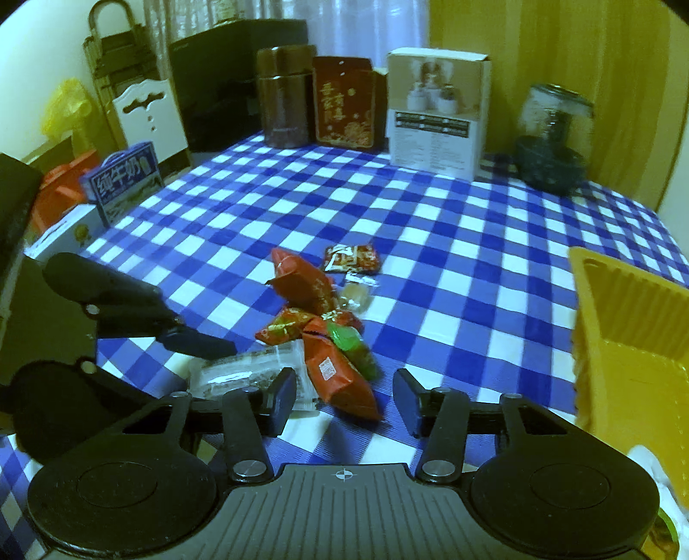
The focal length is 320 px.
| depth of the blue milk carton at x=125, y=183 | 696 mm. |
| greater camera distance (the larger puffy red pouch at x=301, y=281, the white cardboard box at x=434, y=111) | The white cardboard box. |
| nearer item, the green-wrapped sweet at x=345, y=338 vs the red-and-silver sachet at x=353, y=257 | The green-wrapped sweet. |
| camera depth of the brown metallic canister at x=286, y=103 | 479 mm. |
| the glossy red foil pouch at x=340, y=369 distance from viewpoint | 174 mm. |
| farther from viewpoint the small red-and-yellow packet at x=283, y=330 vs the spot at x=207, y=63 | The spot at x=207, y=63. |
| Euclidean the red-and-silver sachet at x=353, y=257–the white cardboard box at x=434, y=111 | 263 mm. |
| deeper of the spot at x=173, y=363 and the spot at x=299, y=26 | The spot at x=299, y=26. |
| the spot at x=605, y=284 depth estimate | 193 mm. |
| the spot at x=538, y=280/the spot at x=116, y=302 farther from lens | The spot at x=538, y=280. |
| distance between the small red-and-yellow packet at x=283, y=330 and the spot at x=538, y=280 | 239 mm. |
